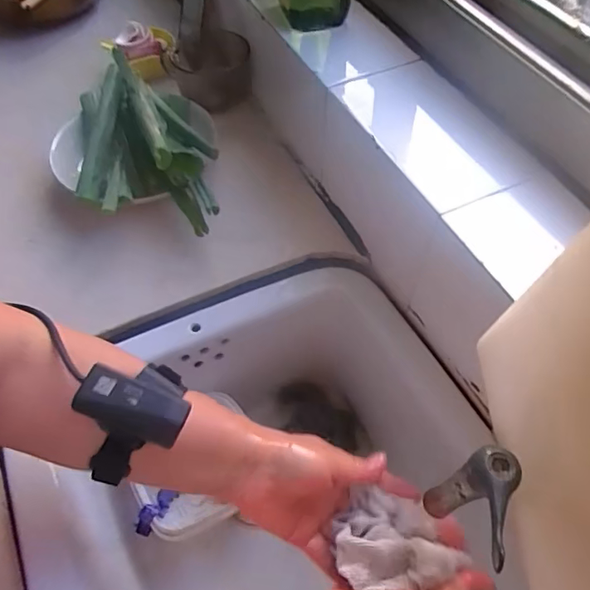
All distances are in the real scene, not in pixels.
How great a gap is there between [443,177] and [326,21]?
253 millimetres

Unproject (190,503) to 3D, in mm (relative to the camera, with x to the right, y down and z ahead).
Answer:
(-119, 240, 573)

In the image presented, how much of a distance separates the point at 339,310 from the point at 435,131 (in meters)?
0.28

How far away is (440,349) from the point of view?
19.44 inches

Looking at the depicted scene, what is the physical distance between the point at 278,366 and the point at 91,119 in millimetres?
399

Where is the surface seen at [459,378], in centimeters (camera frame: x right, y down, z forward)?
(15.9, 8.1, 47.3)

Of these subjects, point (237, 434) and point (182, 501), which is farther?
point (182, 501)

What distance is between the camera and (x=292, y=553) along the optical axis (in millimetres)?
572

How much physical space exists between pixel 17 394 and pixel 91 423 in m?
0.05

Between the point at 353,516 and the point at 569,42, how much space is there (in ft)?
1.53

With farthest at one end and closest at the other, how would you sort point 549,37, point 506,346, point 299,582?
point 299,582 > point 549,37 > point 506,346

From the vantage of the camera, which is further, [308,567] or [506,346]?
[308,567]

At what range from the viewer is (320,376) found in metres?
0.62

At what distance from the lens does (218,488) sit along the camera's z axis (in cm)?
36.8

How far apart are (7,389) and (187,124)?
0.40 meters

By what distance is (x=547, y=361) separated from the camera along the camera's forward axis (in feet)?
0.94

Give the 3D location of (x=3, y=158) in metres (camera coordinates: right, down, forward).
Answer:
(-0.395, -0.185, 0.697)

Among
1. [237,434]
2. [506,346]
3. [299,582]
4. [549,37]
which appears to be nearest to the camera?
[506,346]

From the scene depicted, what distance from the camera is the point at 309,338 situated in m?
0.59

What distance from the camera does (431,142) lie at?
0.65 metres

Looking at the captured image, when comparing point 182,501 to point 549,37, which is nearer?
point 549,37

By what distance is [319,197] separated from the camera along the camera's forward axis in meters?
0.62

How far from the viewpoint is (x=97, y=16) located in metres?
0.94
